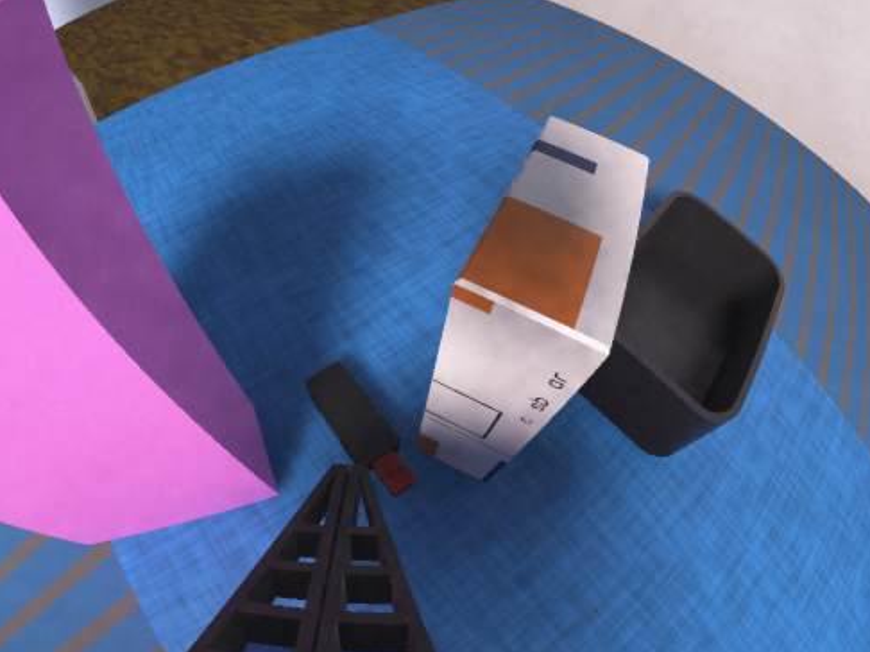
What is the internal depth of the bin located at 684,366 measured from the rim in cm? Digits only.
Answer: 3.2
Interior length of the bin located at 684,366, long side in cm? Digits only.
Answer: 9.2
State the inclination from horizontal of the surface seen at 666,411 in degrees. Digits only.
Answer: 90
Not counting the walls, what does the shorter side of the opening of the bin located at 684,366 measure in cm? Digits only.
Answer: 5.9
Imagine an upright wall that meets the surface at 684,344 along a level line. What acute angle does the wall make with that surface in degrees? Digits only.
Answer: 90
